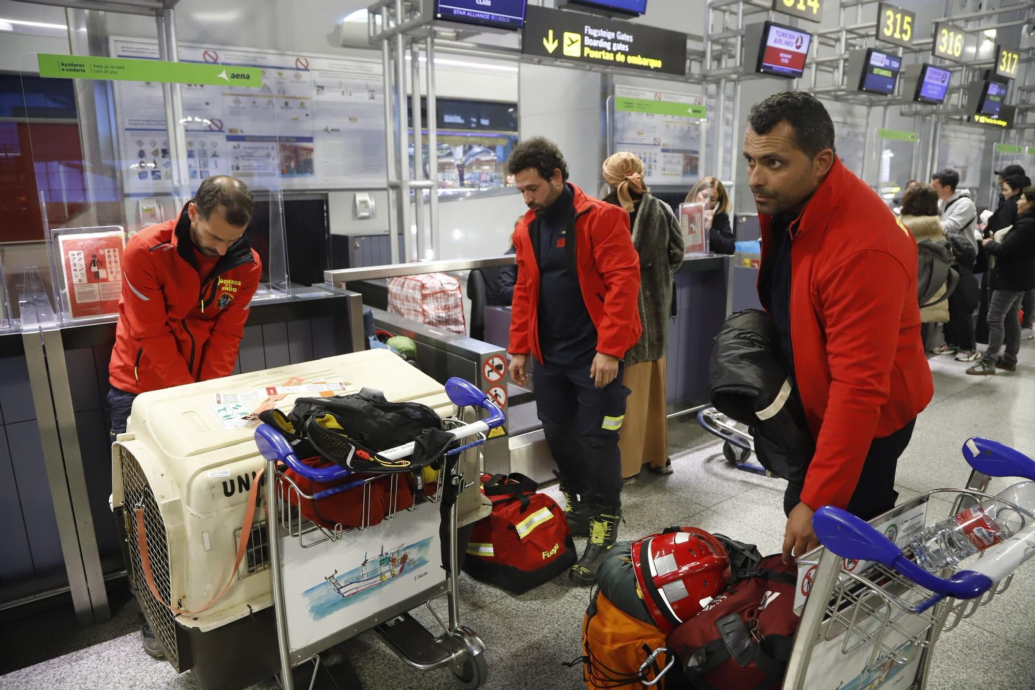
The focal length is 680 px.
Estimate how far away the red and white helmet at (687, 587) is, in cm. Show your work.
Edge pixels: (633, 541), (668, 634)
Physical size ≈ 28.4 cm
Size in pixels = √((668 − 633)² + (634 − 541)²) = 99 px
Depth = focal length × physical size ÷ size in pixels = 680 × 28.4 ÷ 99 = 195.1 cm
